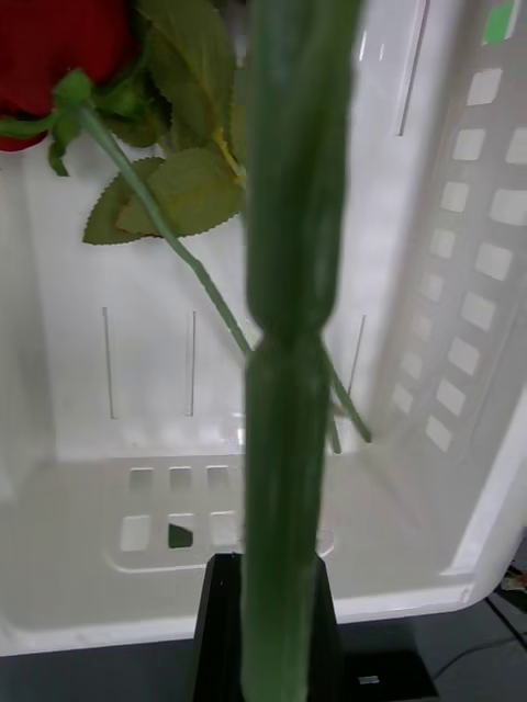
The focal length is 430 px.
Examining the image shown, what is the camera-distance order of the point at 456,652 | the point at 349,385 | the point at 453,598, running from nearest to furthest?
the point at 453,598 < the point at 349,385 < the point at 456,652

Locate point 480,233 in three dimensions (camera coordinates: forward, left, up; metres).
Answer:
(0.209, -0.109, 0.058)

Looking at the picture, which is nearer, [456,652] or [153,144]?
[153,144]

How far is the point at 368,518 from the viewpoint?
0.882 feet

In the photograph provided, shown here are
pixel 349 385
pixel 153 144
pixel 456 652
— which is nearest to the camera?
pixel 153 144

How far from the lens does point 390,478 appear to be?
0.955ft

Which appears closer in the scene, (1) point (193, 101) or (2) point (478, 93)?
(1) point (193, 101)

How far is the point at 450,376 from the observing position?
23.4 centimetres

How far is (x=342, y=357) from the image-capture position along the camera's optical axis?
0.283m

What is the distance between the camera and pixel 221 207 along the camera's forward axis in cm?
20.2

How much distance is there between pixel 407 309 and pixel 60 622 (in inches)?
9.83

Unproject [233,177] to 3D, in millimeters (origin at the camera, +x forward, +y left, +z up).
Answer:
(196, 11, 80)

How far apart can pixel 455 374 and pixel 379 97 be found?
15.0cm

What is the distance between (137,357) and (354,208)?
0.501 ft

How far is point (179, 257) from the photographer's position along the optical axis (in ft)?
0.784

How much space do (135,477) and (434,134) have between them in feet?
0.882

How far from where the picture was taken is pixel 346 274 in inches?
10.18

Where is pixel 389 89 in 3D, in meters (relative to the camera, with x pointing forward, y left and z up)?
(0.220, -0.067, 0.136)

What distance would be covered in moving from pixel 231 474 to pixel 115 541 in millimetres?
83

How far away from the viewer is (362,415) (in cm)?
30.8

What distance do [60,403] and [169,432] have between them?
0.070 meters

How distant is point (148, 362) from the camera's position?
26.3 centimetres

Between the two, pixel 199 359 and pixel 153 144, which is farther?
pixel 199 359
